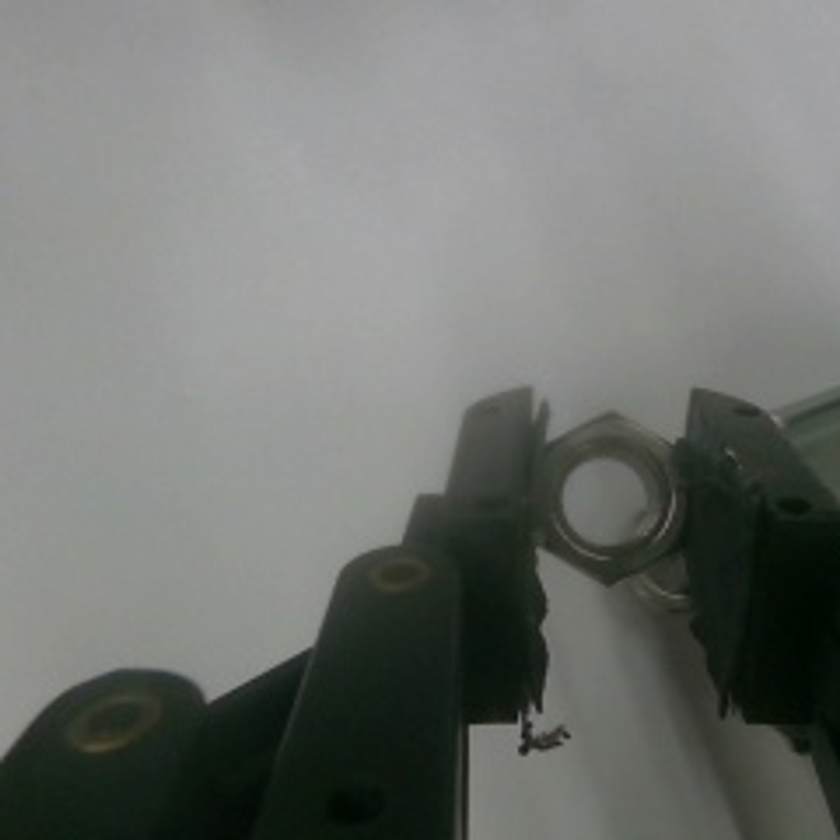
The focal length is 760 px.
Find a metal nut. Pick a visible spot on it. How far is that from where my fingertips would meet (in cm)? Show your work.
Where the fingertips would meet: pixel (594, 463), depth ≈ 11.2 cm
Metal nut: pixel (610, 439), depth ≈ 9.1 cm
Forward = object depth - fingertip depth = 9.1 - 11.2 = -2.1 cm
Right of the fingertips ≈ 0.0 cm
Down from the fingertips ≈ -0.4 cm
Total distance = √(forward² + right² + down²) = √((-2.1)² + 0.0² + (-0.4)²) = 2.1 cm
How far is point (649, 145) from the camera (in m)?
0.18
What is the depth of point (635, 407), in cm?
17.0
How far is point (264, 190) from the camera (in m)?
0.18
